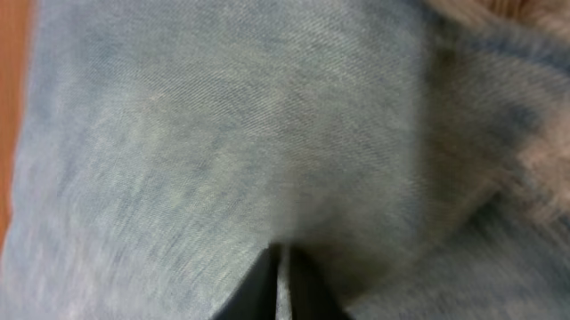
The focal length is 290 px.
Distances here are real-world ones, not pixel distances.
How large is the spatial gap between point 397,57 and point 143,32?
0.072 meters

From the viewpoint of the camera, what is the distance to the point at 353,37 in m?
0.065

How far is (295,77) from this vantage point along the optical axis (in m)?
0.073

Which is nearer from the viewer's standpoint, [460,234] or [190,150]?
[460,234]

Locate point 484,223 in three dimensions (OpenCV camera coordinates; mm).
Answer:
(48, 15, 68)

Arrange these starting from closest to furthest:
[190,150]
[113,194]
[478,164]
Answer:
[478,164] → [190,150] → [113,194]

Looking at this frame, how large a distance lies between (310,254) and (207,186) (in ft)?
0.138

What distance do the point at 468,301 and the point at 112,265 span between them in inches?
6.33

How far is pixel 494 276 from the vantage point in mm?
72

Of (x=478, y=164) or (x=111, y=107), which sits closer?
(x=478, y=164)

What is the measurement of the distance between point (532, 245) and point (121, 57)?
4.92 inches

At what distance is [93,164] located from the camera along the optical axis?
0.123m

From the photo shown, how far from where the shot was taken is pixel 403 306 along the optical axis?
0.087 metres

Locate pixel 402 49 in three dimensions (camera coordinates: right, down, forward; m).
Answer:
(0.026, -0.024, 0.062)

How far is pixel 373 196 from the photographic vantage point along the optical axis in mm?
77

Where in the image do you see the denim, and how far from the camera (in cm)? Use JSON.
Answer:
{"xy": [266, 133], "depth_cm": 8.3}

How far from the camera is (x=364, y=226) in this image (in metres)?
0.081

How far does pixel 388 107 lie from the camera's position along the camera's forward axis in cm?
6.7
